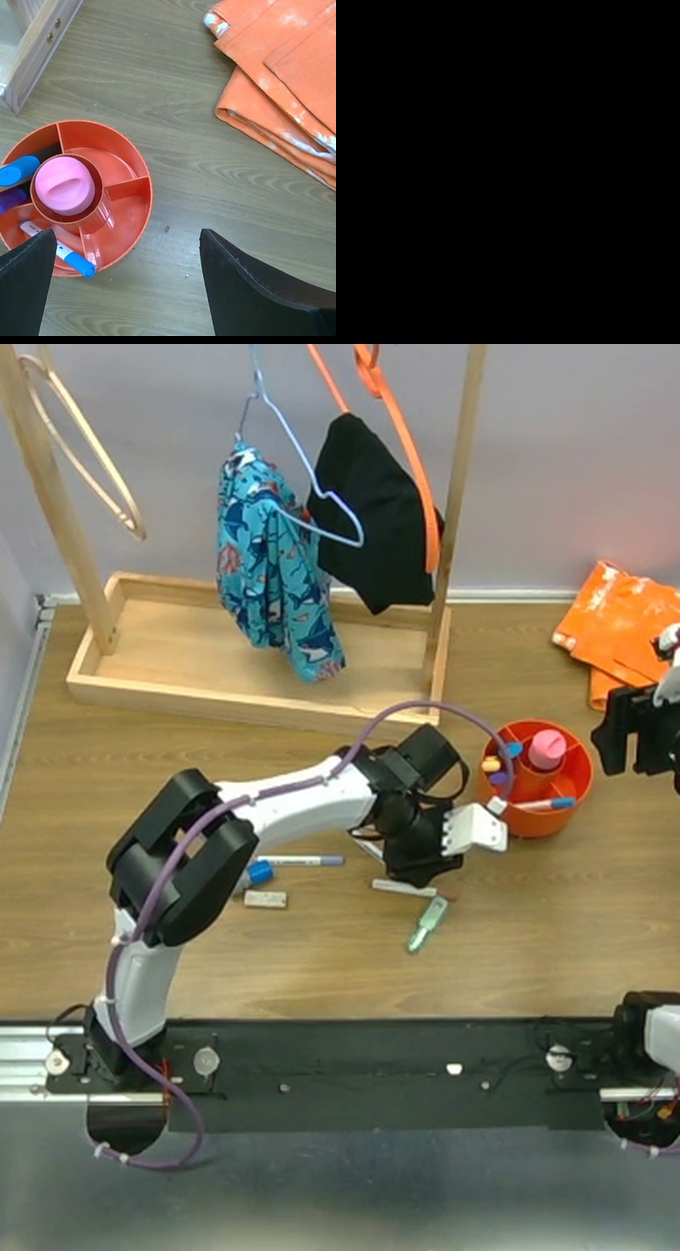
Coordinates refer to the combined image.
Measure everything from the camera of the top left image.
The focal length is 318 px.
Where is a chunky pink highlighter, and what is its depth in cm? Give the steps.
Pixel: (66, 184)
Edges: (42, 166), (89, 205)
Apparent span = sqrt((89 - 42)^2 + (205 - 166)^2) = 61 px
True span: about 4.7 cm
Depth = focal length * true span / apparent span = 318 * 4.7 / 61 = 24.5 cm
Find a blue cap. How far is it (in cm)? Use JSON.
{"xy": [80, 263], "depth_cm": 27.1}
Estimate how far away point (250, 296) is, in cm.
8.3
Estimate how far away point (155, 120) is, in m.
0.415
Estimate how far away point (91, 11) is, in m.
0.448
